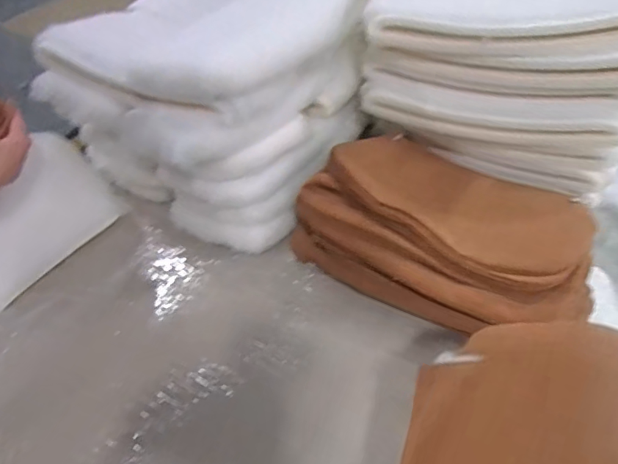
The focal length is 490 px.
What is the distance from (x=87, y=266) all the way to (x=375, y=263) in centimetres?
58.2

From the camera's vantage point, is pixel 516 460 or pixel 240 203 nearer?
pixel 516 460

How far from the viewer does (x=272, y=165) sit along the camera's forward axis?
0.877m

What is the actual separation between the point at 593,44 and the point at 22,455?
3.375 feet

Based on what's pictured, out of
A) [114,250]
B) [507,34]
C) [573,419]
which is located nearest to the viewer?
[573,419]

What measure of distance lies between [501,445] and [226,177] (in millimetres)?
586

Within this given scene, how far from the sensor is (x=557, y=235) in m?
0.749

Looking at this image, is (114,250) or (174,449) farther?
(114,250)

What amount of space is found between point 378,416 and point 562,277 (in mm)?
333

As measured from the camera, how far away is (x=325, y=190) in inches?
33.03

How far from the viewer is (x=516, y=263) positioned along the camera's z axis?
725 millimetres

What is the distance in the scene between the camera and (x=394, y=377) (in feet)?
2.369

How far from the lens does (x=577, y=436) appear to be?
1.170ft

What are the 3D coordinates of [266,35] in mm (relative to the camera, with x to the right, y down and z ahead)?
(-68, -319, 812)

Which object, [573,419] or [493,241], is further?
[493,241]

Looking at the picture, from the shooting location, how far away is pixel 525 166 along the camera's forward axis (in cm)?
89.6

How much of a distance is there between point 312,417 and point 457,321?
25.7 centimetres

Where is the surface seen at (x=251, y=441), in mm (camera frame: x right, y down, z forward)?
(-82, 299, 691)

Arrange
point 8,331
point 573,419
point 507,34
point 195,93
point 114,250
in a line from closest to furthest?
point 573,419
point 195,93
point 507,34
point 8,331
point 114,250

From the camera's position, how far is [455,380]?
472 mm

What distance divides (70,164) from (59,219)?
4.26 inches

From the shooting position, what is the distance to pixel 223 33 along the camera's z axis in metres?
0.811

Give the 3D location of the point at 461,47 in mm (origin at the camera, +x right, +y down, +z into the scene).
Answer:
(252, -302, 802)
